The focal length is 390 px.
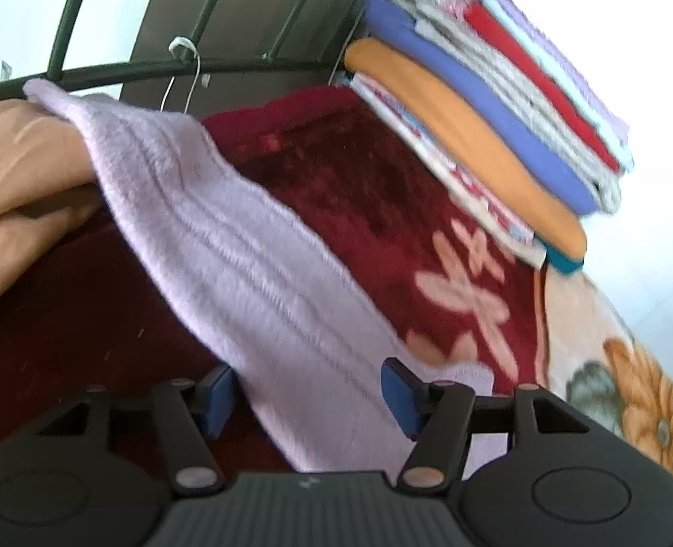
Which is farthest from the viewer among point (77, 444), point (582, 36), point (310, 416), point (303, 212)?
point (582, 36)

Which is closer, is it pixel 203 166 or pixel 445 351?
pixel 203 166

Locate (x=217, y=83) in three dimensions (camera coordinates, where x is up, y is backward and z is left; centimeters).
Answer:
(22.9, -41.1, 14.0)

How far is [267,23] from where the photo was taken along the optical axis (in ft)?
1.285

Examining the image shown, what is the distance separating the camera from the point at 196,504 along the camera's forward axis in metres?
0.051

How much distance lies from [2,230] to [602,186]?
2.202 ft

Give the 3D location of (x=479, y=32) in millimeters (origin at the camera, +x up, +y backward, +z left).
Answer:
(353, -466, -218)

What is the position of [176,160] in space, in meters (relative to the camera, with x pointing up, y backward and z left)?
(0.060, -0.186, 0.084)

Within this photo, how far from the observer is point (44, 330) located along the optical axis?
0.114 meters

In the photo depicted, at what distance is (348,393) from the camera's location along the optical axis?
0.601 feet

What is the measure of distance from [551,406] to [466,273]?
14.16 inches

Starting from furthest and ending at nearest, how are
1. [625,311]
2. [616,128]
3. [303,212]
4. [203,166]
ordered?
[625,311] → [616,128] → [303,212] → [203,166]

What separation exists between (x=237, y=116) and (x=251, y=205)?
0.112m

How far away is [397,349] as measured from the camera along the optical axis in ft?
0.819

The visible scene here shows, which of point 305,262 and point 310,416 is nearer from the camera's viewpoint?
point 310,416

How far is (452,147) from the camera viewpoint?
0.517 m

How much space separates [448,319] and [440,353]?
46 millimetres

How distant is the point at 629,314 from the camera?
764 millimetres

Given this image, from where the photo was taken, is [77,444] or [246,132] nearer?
[77,444]

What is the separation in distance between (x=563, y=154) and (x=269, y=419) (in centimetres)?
55.9

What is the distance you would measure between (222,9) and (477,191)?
1.367ft

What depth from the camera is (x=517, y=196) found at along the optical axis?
51.2 cm

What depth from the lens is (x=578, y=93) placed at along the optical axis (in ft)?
1.497
